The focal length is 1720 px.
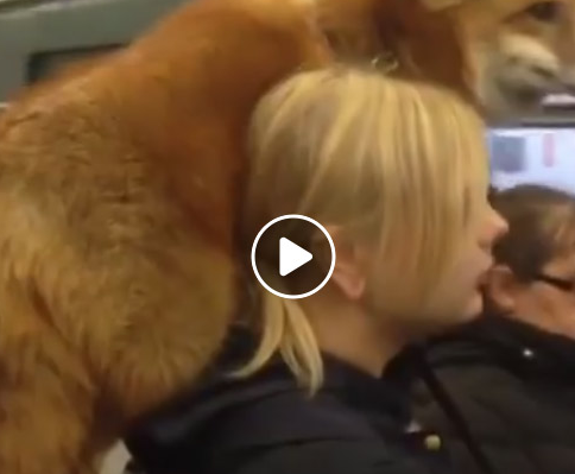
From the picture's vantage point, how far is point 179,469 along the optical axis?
4.78ft

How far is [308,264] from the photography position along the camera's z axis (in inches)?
58.9

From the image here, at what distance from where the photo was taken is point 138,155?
156cm

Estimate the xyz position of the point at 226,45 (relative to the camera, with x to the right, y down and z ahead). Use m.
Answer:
(-0.06, -0.18, 1.65)

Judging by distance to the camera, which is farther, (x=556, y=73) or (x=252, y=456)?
(x=556, y=73)

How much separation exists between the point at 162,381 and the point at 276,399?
0.13 metres

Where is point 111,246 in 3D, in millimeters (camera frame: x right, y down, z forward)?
(-157, 8, 1533)

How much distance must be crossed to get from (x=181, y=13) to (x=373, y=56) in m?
0.30

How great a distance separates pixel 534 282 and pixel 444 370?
0.18 meters

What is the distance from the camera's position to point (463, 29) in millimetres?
2298

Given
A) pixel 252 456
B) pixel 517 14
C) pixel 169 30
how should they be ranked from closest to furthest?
pixel 252 456 → pixel 169 30 → pixel 517 14

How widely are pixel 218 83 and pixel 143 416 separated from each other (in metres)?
0.33

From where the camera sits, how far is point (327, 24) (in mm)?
1914

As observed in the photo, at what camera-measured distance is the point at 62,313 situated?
1.52 meters

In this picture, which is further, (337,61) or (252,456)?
(337,61)

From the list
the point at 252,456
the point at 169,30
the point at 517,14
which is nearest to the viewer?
the point at 252,456

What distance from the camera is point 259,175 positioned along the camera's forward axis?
152cm

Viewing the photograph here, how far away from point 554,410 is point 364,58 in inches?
21.8

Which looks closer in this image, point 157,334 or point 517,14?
point 157,334

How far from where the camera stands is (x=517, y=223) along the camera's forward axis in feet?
7.56

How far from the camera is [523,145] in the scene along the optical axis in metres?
3.55

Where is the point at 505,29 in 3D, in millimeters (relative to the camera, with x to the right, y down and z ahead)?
(310, -296, 2449)

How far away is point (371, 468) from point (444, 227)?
230mm
